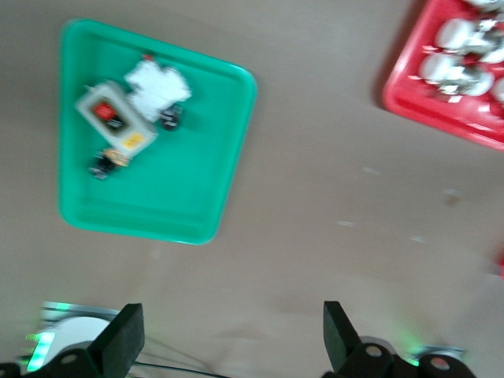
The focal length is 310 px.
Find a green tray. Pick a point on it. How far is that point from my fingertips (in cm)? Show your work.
Where the fingertips would meet: pixel (235, 307), depth ≈ 16.4 cm
Green tray: pixel (168, 197), depth ≈ 56.0 cm
Ahead = object depth - fingertip depth = 56.0 - 16.4 = 39.6 cm
Right of the fingertips ≈ -14.7 cm
Down from the fingertips ≈ -5.3 cm
Straight-line distance = √(ahead² + right² + down²) = √(39.6² + (-14.7)² + (-5.3)²) = 42.6 cm
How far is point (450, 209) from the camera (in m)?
0.680
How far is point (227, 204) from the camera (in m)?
0.588
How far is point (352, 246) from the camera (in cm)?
69.2
